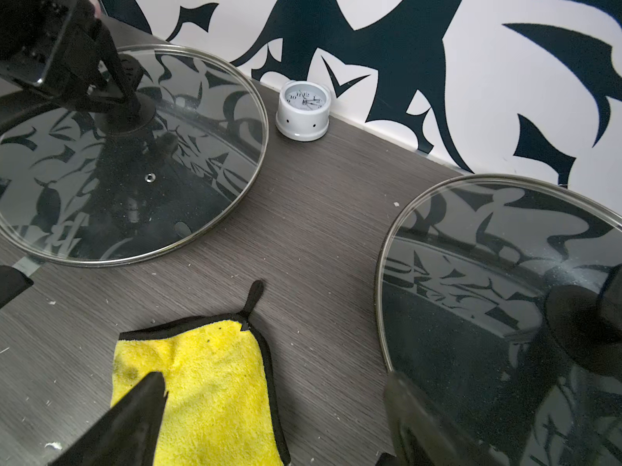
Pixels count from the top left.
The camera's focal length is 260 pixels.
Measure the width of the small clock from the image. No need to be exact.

8 cm

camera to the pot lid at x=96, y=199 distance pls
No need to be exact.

26 cm

